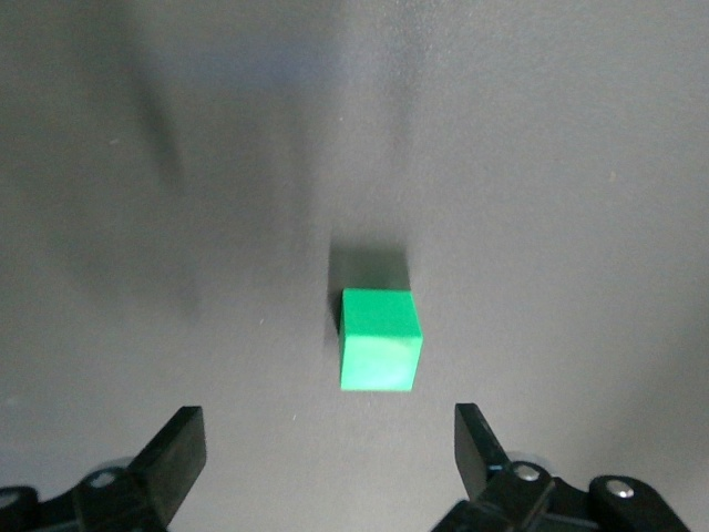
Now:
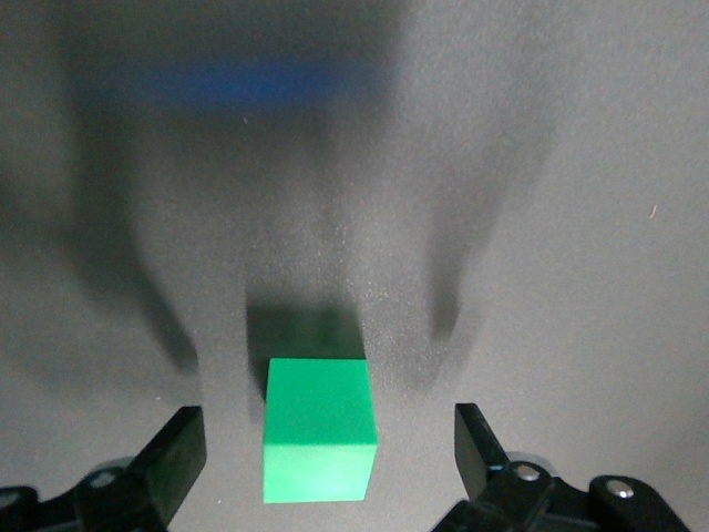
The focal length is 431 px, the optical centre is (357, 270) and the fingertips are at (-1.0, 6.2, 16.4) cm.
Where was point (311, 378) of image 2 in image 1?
[373, 301]
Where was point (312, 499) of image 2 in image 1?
[375, 387]
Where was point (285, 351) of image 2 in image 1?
[354, 283]
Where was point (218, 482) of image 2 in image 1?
[295, 399]
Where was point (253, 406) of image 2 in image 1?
[327, 331]
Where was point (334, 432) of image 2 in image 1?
[391, 331]
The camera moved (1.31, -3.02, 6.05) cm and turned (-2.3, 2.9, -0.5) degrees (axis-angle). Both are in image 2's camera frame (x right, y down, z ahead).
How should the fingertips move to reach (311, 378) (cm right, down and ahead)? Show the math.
Same point in image 1: (373, 301)
Lens distortion: small
Corrected for the turn = (373, 301) rotated by (2.3, -2.9, 0.5) degrees = (351, 284)
Disparity in y = 284 - 378 = -94 px
Pixels from centre = 284 - 270 = 14 px
Depth = (focal length * move down - pixels from centre * move ahead) / disparity = (431 * (-3.02) - 14 * 6.05) / (-94) = (-1301.62 - 84.7) / (-94) = -1386.32 / (-94) = 14.7 cm
Right of the camera = (x - centre x) * depth / focal length = (311 - 357) * 14.7 / 431 = -1.6 cm
Down from the camera = (y - centre y) * depth / focal length = (378 - 270) * 14.7 / 431 = 3.7 cm
From the fingertips = (right, down, depth) - fingertips = (-1.6, 3.7, 14.7) - (-1.0, 6.2, 16.4) = (-0.6, -2.5, -1.7) cm
Would closing now pinch that exact spot? no
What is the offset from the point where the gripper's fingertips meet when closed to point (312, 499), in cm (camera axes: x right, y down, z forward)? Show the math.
Same point in image 1: (375, 387)
Lens distortion: small
Corrected for the turn = (375, 387) rotated by (2.3, -2.9, 0.5) degrees = (352, 369)
Disparity in y = 369 - 499 = -130 px
Pixels from centre = 369 - 270 = 99 px
Depth = (focal length * move down - pixels from centre * move ahead) / disparity = (431 * (-3.02) - 99 * 6.05) / (-130) = (-1301.62 - 598.95) / (-130) = -1900.57 / (-130) = 14.6 cm
Right of the camera = (x - centre x) * depth / focal length = (312 - 357) * 14.6 / 431 = -1.5 cm
Down from the camera = (y - centre y) * depth / focal length = (499 - 270) * 14.6 / 431 = 7.8 cm
From the fingertips = (right, down, depth) - fingertips = (-1.5, 7.8, 14.6) - (-1.0, 6.2, 16.4) = (-0.5, 1.6, -1.8) cm
Would closing now pinch that exact spot? maybe
